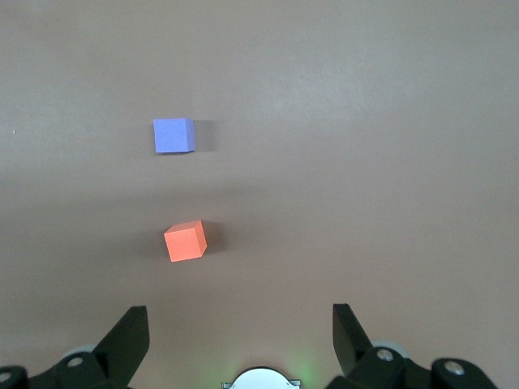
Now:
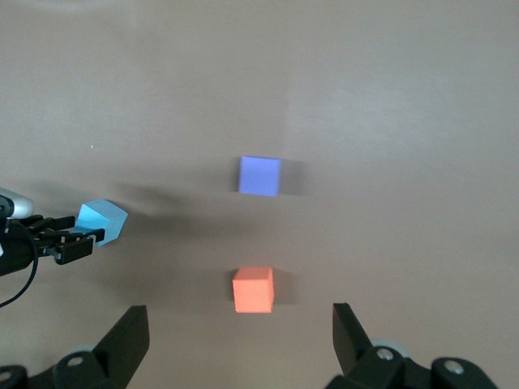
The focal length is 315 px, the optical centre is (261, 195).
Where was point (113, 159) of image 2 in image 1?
[37, 141]
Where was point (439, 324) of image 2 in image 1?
[352, 246]
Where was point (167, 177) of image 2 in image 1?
[92, 151]
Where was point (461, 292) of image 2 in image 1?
[364, 216]
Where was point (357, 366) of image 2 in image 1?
on the gripper
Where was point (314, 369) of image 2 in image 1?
[254, 307]
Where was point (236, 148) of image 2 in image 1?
[151, 115]
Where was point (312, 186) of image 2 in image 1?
[224, 141]
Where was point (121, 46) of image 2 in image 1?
[25, 30]
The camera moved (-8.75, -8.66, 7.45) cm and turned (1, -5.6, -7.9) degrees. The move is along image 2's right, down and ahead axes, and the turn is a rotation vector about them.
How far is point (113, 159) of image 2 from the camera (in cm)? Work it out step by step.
Match in image 1: (37, 141)
Lens distortion: small
With the camera's turn undone = (37, 141) rotated by (-1, 5.6, 7.9) degrees = (89, 123)
Disparity in y = 123 - 159 = -36 px
Pixels from centre = 123 - 195 = -72 px
Depth = (focal length × move down - pixels from centre × move ahead) / disparity = (315 × (-8.66) - (-72) × 7.45) / (-36) = (-2727.9 - (-536.4)) / (-36) = -2191.5 / (-36) = 60.9 cm
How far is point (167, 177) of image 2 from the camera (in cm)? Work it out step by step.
Match in image 1: (92, 151)
Lens distortion: small
With the camera's turn undone = (92, 151) rotated by (-1, 5.6, 7.9) degrees = (137, 139)
Disparity in y = 139 - 177 = -38 px
Pixels from centre = 139 - 195 = -56 px
Depth = (focal length × move down - pixels from centre × move ahead) / disparity = (315 × (-8.66) - (-56) × 7.45) / (-38) = (-2727.9 - (-417.2)) / (-38) = -2310.7 / (-38) = 60.8 cm
